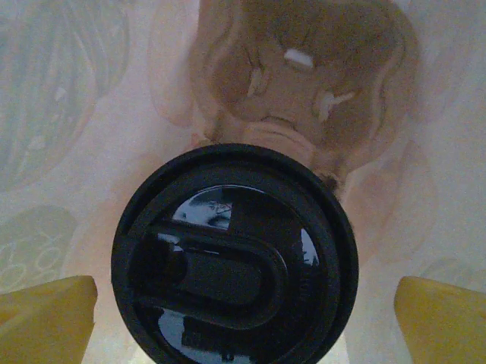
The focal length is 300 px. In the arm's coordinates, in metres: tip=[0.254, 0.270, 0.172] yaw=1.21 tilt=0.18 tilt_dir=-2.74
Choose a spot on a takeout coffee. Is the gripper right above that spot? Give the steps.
Takeout coffee: at (235, 258)
Going straight down, the gripper lands at: (251, 269)
Error right in the image: about -0.006 m
Error up in the image: about 0.003 m
Image right, in the arm's axes = (cos(yaw), sin(yaw)) = (cos(1.21), sin(1.21)) = (0.353, 0.936)
Image up, in the arm's axes = (-sin(yaw), cos(yaw)) = (-0.936, 0.353)
Move = error right * image right + error up * image up = -0.006 * (0.353, 0.936) + 0.003 * (-0.936, 0.353) = (-0.005, -0.005) m
Target = tip + move = (0.254, 0.270) + (-0.005, -0.005) = (0.249, 0.265) m
Length of the move = sqrt((-0.005)^2 + (-0.005)^2) = 0.007 m
Lined up (within 0.02 m)? 0.007 < 0.02, so yes
